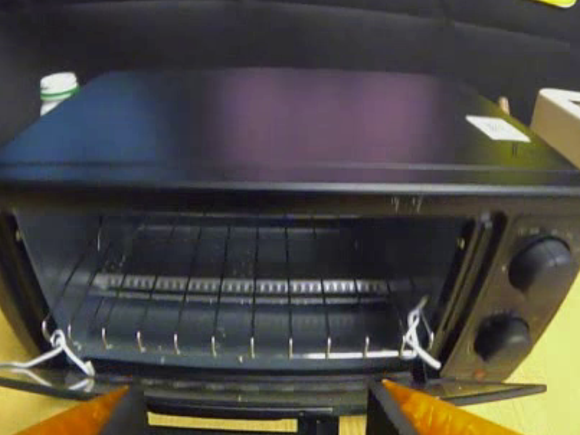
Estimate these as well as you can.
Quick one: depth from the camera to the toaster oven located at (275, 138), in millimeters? 242 mm
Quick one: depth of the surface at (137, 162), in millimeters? 211 mm
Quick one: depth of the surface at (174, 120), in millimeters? 263 mm
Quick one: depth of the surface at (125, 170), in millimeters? 203 mm
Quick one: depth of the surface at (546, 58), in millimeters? 770 mm
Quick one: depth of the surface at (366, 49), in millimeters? 712 mm
